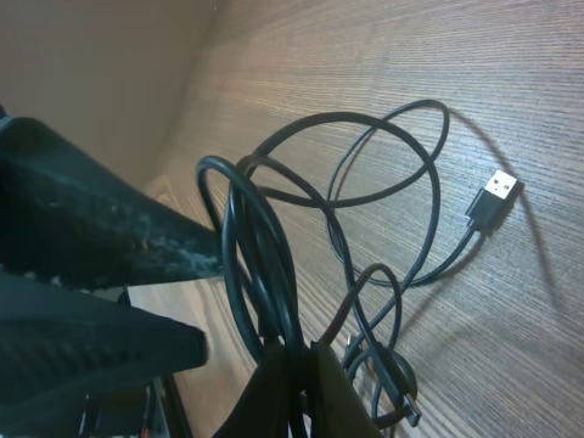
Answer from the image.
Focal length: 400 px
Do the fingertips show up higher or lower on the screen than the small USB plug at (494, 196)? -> lower
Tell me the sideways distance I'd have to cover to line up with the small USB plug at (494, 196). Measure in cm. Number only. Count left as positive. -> -10.4
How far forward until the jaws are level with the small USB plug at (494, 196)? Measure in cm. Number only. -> 12.9
